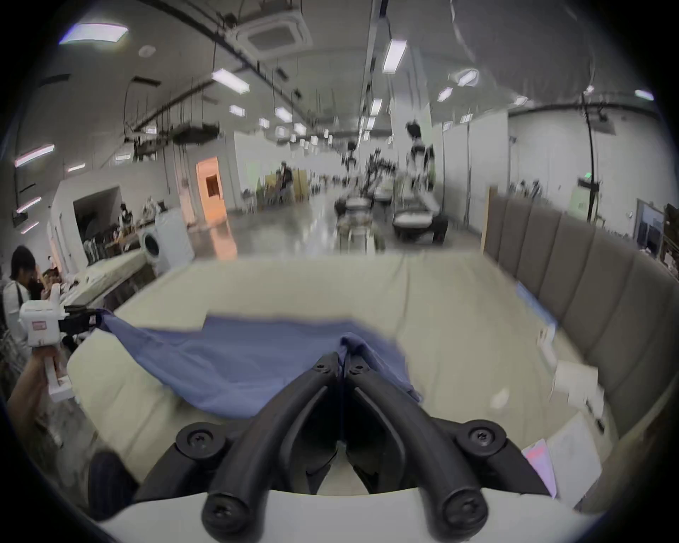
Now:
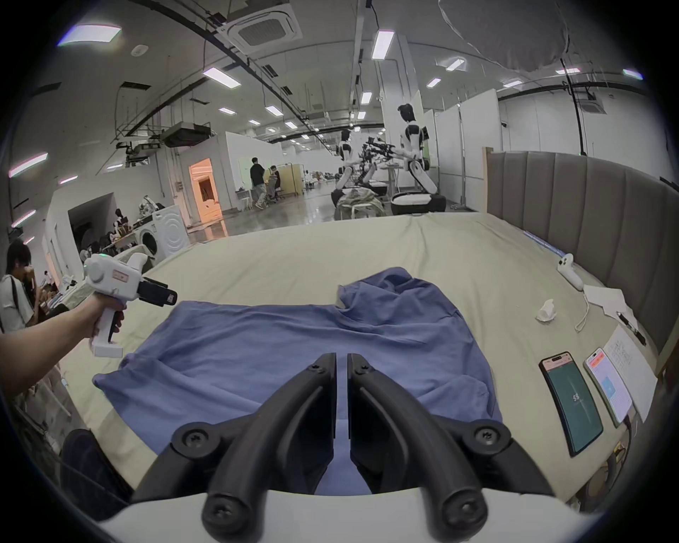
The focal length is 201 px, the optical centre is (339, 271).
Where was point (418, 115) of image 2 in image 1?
[425, 131]
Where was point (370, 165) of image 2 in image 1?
[376, 177]
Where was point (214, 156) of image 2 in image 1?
[221, 155]
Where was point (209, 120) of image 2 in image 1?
[218, 120]
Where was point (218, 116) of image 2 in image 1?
[228, 114]
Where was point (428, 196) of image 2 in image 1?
[429, 218]
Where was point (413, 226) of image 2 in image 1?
[402, 272]
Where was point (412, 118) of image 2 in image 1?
[419, 135]
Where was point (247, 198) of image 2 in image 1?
[251, 201]
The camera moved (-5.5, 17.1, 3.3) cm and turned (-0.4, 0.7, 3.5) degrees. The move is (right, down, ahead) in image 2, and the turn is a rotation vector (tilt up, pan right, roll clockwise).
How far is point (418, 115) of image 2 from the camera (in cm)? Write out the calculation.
In image 1: (425, 131)
Lens distortion: too large to triangulate
Estimated depth: about 241.1 cm
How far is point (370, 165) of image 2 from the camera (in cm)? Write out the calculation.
In image 1: (376, 177)
Lens distortion: too large to triangulate
Estimated depth: about 374.2 cm
